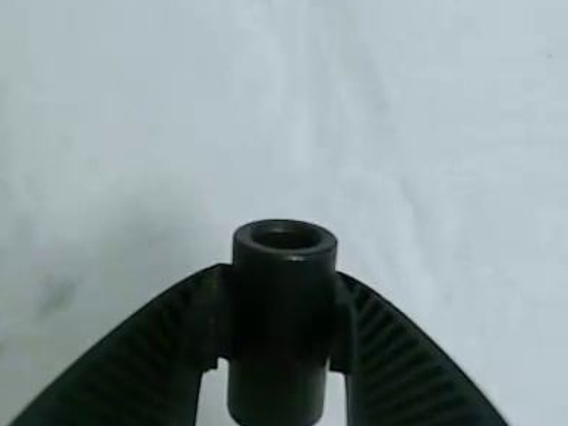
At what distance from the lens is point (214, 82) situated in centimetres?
19.2

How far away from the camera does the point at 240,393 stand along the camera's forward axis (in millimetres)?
133

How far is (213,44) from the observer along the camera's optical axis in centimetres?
19.4

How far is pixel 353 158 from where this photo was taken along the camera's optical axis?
0.604 feet

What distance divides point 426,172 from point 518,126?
0.028 m

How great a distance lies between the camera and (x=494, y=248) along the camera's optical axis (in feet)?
0.580

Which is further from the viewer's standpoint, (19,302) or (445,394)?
(19,302)

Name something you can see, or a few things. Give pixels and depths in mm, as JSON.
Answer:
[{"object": "black sleeve", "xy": [284, 318], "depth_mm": 125}]

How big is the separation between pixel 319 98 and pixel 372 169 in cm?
2.5

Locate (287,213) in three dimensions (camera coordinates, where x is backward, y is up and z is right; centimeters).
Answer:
(-18.4, 0.0, 0.1)

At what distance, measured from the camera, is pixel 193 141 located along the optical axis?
190 mm

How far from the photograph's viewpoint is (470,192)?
0.588 feet

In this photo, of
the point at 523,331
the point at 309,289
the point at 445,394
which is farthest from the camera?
the point at 523,331

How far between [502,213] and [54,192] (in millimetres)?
126

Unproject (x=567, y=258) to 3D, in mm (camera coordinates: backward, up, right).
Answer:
(-174, -12, 75)

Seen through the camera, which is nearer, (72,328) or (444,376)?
(444,376)

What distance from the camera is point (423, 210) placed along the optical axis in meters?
0.180

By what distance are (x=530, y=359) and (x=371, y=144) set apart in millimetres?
71
